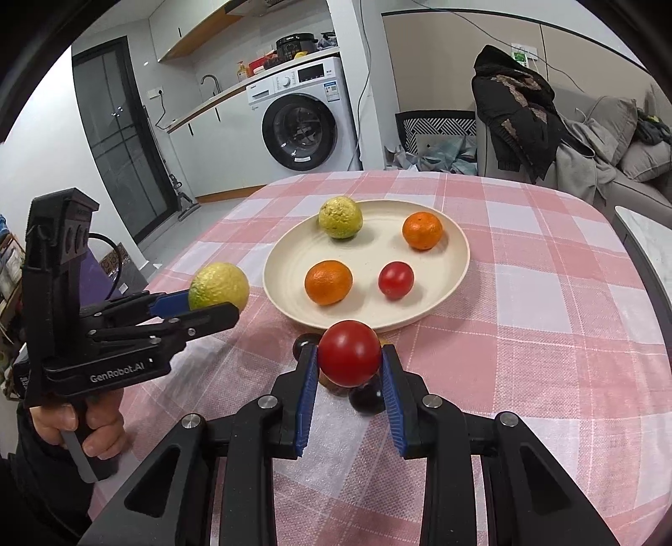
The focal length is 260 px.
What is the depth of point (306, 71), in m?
0.938
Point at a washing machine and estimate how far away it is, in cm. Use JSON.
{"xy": [302, 114], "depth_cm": 126.0}
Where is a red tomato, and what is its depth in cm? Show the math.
Location: (348, 349)
Edge pixels: (326, 330), (372, 376)
Span in pixels = √((372 − 326)² + (376 − 330)²) = 65 px
Actual span ≈ 2.9 cm
Depth = focal length × actual span ÷ span in pixels = 260 × 2.9 ÷ 65 = 11.6 cm
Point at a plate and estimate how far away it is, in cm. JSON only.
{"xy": [439, 270], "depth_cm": 22.8}
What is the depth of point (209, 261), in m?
0.337
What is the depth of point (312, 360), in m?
0.104
